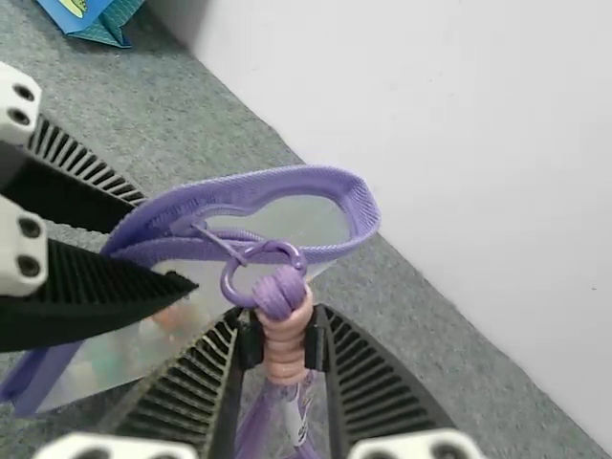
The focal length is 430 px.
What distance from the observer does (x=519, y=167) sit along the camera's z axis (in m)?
0.427

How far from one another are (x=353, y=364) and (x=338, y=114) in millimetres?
457

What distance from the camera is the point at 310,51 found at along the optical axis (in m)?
0.513

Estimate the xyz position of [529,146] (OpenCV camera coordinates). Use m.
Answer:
(0.206, -0.080, 0.416)

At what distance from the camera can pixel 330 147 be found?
0.546 metres

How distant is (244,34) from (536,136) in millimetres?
373

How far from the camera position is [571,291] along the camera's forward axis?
443 mm

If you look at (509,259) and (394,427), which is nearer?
(394,427)

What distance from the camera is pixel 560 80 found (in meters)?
0.383

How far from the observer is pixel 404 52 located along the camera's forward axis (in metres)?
0.450

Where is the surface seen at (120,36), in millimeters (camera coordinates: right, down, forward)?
(-241, -239, 534)

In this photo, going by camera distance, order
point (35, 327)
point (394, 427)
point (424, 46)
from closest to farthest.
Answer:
point (394, 427) → point (35, 327) → point (424, 46)

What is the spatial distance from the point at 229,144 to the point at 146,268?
1.299 feet

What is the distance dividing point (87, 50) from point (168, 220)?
47.8 centimetres

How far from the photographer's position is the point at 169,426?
0.080 meters

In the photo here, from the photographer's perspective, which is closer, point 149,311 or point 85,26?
point 149,311

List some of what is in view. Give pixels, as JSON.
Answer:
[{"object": "pouch", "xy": [144, 345]}]

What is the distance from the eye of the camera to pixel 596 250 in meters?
0.416
